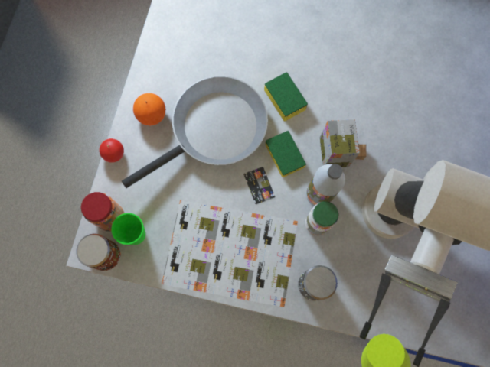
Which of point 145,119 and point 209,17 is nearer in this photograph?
point 145,119

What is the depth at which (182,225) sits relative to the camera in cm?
120.6

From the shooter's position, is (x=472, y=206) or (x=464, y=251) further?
(x=464, y=251)

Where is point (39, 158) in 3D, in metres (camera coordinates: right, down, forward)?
(-0.860, -0.104, 2.054)

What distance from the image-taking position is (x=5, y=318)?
1.890m

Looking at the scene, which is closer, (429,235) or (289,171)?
(429,235)

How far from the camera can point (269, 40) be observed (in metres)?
1.338

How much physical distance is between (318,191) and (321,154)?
0.183 m

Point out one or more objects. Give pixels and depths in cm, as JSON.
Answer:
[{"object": "jar", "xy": [100, 210], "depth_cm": 108.0}, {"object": "pan", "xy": [213, 124], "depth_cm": 127.0}]

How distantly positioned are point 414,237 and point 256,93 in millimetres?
531

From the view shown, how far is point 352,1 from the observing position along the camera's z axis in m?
1.373

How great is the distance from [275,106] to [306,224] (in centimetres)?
32.2

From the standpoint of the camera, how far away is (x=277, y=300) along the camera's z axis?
1.164 metres

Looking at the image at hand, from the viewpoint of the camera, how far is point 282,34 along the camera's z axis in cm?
134.4

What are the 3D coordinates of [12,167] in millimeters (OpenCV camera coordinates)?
(-967, -68, 2043)

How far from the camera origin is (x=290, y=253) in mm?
1192

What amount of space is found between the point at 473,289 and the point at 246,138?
662 mm

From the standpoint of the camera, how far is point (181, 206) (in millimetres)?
1218
